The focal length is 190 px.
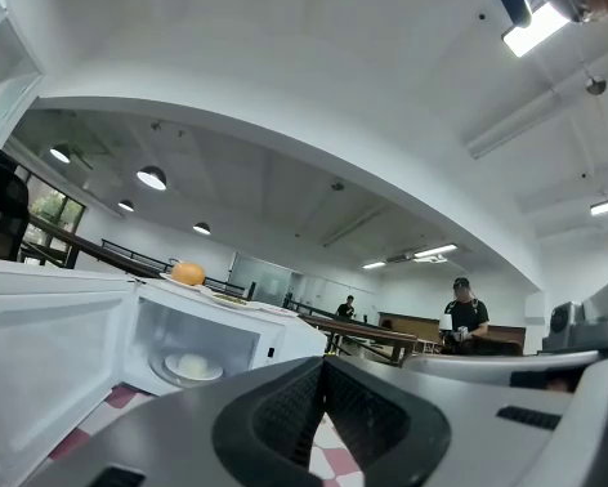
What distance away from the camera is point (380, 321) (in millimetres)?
5454

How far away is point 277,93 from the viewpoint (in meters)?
1.439

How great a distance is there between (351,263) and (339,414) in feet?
17.974

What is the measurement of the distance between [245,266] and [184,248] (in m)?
1.747

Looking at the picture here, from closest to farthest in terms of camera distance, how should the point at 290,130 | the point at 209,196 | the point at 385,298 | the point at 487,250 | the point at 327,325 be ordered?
the point at 327,325, the point at 290,130, the point at 487,250, the point at 209,196, the point at 385,298

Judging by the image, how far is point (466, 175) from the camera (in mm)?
1867

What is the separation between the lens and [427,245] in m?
4.232

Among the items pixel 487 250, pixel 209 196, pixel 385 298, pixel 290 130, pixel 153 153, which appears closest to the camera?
pixel 290 130

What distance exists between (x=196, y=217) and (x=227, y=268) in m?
1.654

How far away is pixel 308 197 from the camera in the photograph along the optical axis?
154.34 inches

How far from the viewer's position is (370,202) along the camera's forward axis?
3.554 m

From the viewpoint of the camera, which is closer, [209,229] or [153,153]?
[153,153]

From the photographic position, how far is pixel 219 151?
3.223m

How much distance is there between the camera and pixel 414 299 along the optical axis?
4.799m

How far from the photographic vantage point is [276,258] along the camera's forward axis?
17.754 ft

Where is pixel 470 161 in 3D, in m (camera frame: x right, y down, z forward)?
(2.144, -1.118, 1.948)

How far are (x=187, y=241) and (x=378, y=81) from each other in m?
5.358

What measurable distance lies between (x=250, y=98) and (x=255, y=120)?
26.9 cm

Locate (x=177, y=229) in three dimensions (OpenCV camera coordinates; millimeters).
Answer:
(-3445, -405, 4835)

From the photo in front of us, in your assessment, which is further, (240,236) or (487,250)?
(240,236)

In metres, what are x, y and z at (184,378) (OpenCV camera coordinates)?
(-0.282, 0.304, 0.354)

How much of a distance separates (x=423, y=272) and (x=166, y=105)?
19.923ft

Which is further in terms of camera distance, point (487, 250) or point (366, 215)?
point (366, 215)
